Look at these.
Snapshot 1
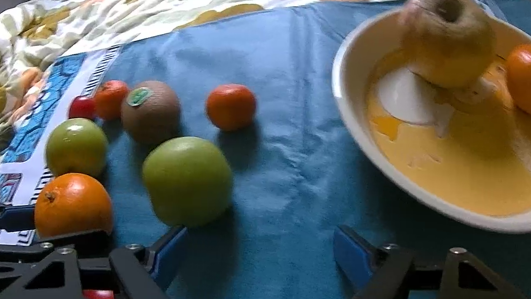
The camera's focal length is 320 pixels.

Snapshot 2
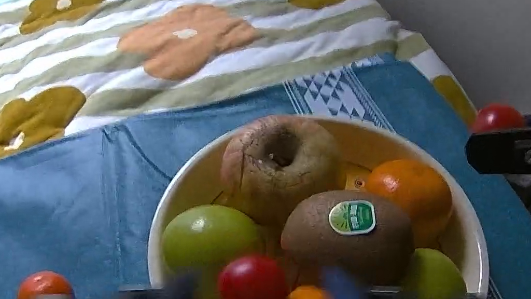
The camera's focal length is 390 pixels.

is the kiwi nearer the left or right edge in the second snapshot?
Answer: Right.
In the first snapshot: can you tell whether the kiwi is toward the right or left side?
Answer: Left.
